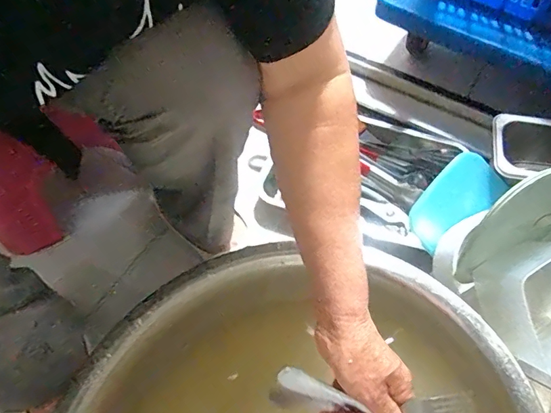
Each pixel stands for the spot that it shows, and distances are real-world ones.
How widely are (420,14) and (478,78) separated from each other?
5.47 inches

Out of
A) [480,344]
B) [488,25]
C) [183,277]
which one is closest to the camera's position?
[480,344]

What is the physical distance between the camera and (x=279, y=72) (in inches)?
12.93

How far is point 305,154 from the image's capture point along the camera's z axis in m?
0.342

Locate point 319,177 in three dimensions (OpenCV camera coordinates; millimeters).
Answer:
(37, -23, 342)

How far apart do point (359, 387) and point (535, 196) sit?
307mm

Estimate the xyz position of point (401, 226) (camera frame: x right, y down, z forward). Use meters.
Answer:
(0.186, 0.029, 0.599)

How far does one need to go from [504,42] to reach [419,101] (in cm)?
17.0

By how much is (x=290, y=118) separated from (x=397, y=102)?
1.539 feet

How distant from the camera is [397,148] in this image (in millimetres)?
676

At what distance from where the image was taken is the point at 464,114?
2.279 ft

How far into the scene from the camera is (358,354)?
1.124ft

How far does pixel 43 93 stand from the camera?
0.260 m

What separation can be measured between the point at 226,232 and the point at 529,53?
0.504 meters

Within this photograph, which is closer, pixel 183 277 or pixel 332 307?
pixel 332 307

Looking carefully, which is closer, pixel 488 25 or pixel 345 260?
pixel 345 260

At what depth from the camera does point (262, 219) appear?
668 millimetres

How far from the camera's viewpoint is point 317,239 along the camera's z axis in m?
0.351

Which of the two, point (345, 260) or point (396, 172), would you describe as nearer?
point (345, 260)

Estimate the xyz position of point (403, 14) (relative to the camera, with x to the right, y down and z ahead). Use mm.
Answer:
(203, -302, 657)

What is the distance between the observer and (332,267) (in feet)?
1.141

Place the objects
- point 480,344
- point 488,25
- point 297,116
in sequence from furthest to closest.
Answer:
point 488,25
point 480,344
point 297,116

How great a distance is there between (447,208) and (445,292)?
13.7 cm
